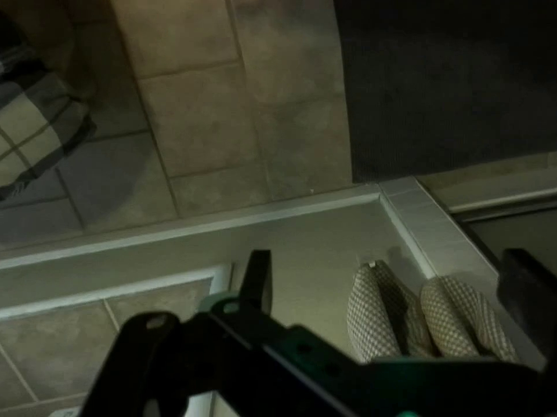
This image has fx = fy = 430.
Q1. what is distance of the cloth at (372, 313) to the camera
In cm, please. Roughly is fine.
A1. 60 centimeters

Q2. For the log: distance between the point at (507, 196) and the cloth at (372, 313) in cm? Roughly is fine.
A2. 93 centimeters

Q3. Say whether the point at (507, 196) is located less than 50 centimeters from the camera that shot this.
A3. no

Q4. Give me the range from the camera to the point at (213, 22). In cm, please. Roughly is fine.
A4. 113 centimeters

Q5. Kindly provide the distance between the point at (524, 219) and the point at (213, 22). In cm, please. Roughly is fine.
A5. 104 centimeters

